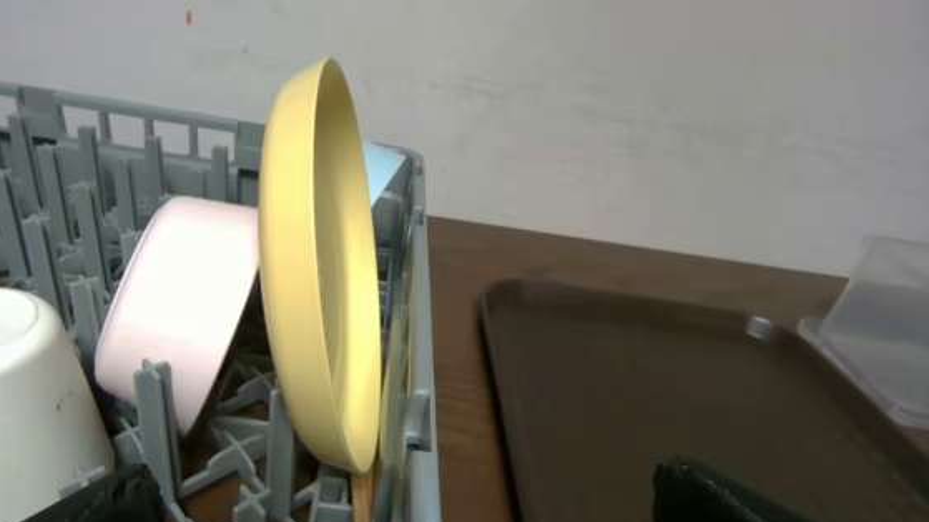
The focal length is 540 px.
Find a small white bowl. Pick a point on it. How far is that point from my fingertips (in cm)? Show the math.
Where the fingertips would meet: pixel (395, 491), depth ≈ 9.5 cm
Small white bowl: pixel (185, 290), depth ≈ 22.7 cm
Ahead = object depth - fingertip depth = 22.7 - 9.5 = 13.2 cm
Right of the fingertips ≈ -9.0 cm
Down from the fingertips ≈ -3.8 cm
Total distance = √(ahead² + right² + down²) = √(13.2² + (-9.0)² + (-3.8)²) = 16.4 cm
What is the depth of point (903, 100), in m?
0.547
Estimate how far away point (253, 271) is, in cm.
23.2
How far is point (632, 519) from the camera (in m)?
0.300
